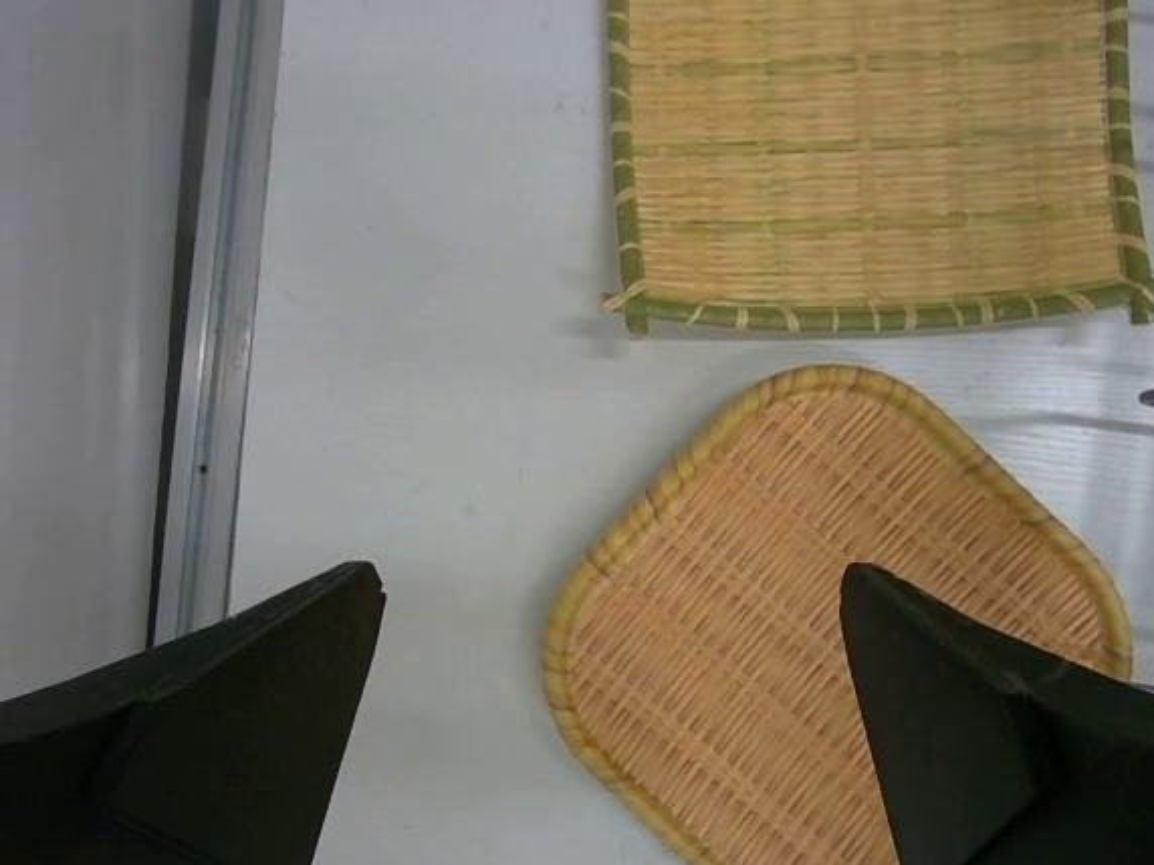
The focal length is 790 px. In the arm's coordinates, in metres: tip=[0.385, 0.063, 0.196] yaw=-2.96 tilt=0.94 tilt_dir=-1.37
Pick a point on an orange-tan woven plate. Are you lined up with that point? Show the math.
Orange-tan woven plate: at (701, 694)
Going straight down, the gripper lands at: (650, 558)
Error right in the picture: about 0.020 m
Error up in the picture: about -0.057 m
Picture right, in the arm's axes = (cos(yaw), sin(yaw)) = (cos(-2.96), sin(-2.96)) = (-0.984, -0.181)
Picture up, in the arm's axes = (-sin(yaw), cos(yaw)) = (0.181, -0.984)
Move = error right * picture right + error up * picture up = 0.020 * (-0.984, -0.181) + (-0.057) * (0.181, -0.984) = (-0.030, 0.052) m
Target = tip + move = (0.385, 0.063) + (-0.030, 0.052) = (0.355, 0.115) m
Distance to move = sqrt((-0.030)^2 + 0.052^2) = 0.060 m
Lined up (within 0.02 m)? 0.060 >= 0.02, so no
